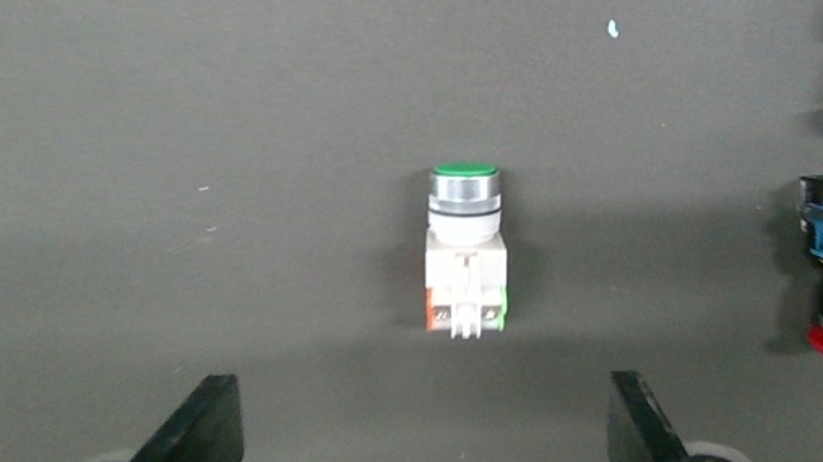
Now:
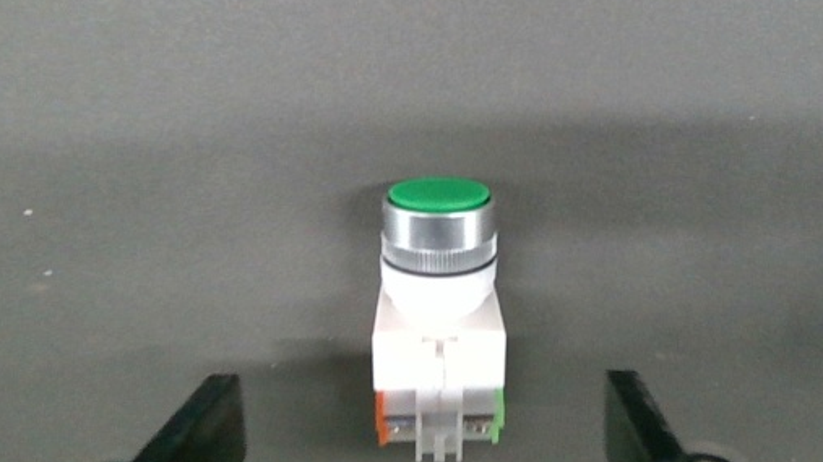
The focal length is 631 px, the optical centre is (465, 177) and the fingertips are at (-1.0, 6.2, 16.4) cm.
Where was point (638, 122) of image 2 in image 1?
[590, 128]
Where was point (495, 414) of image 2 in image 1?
[501, 304]
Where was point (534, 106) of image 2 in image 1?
[523, 118]
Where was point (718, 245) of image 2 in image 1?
[647, 211]
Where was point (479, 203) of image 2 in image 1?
[489, 173]
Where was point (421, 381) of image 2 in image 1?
[455, 282]
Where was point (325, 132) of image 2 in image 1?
[392, 135]
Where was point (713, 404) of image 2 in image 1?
[651, 325]
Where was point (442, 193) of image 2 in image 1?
[466, 167]
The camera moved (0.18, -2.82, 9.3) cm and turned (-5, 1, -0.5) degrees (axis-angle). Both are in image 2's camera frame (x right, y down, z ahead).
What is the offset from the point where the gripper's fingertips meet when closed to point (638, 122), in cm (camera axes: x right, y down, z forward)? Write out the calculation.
Match in image 1: (590, 128)
Lens distortion: small
With the camera's turn undone = (590, 128) rotated by (5, -1, 0.5) degrees = (581, 73)
Shift in x = 581 − 638 = -57 px
Pixels from centre = 581 − 465 = 116 px
Depth = (focal length × move right − pixels from centre × move ahead) / shift = (631 × 0.18 − 116 × 9.3) / (-57) = (113.58 − 1078.8) / (-57) = -965.22 / (-57) = 16.9 cm
Right of the camera = (x − centre x) × depth / focal length = (638 − 465) × 16.9 / 631 = 4.6 cm
Down from the camera = (y − centre y) × depth / focal length = (122 − 177) × 16.9 / 631 = -1.5 cm
Offset = (right, down, depth) − fingertips = (4.6, -1.5, 16.9) − (-1.0, 6.2, 16.4) = (5.6, -7.7, 0.5) cm
Would the fingertips close on that exact spot? no
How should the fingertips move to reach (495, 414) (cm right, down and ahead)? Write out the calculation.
Match in image 1: (501, 304)
Lens distortion: small
With the camera's turn undone = (501, 304) rotated by (5, -1, 0.5) degrees = (489, 248)
Shift in y = 248 − 414 = -166 px
Pixels from centre = 248 − 177 = 71 px
Depth = (focal length × move down − pixels from centre × move ahead) / shift = (631 × (-2.82) − 71 × 9.3) / (-166) = (-1779.42 − 660.3) / (-166) = -2439.72 / (-166) = 14.7 cm
Right of the camera = (x − centre x) × depth / focal length = (495 − 465) × 14.7 / 631 = 0.7 cm
Down from the camera = (y − centre y) × depth / focal length = (414 − 177) × 14.7 / 631 = 5.5 cm
Offset = (right, down, depth) − fingertips = (0.7, 5.5, 14.7) − (-1.0, 6.2, 16.4) = (1.7, -0.7, -1.7) cm
Would the fingertips close on that exact spot? yes
